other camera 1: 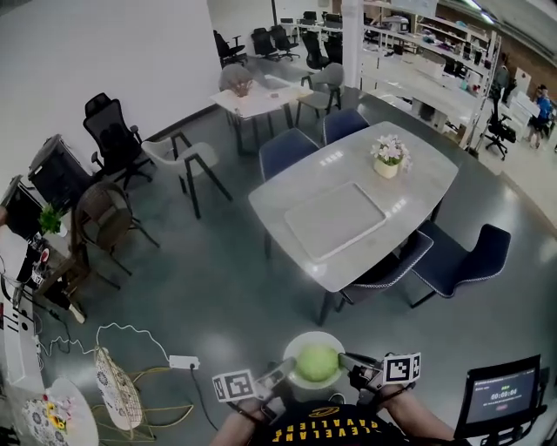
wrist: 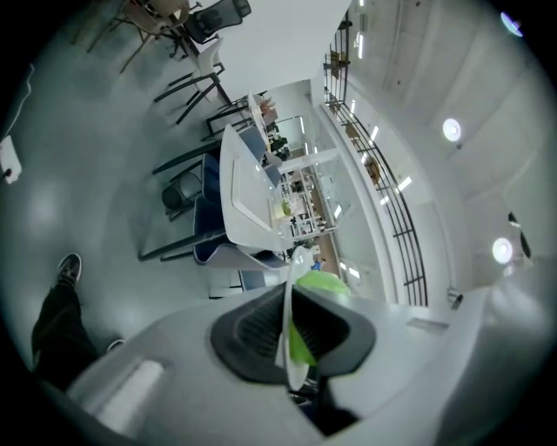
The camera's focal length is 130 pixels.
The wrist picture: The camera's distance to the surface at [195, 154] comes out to 26.8 in.
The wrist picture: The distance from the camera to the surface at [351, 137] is 141.4 in.
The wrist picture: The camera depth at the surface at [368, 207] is 113.5 in.
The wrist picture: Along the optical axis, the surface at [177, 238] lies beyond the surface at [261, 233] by 7.0 in.
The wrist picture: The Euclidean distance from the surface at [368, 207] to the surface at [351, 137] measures 99.2 in.
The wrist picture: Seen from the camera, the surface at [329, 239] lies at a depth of 220.2 in.
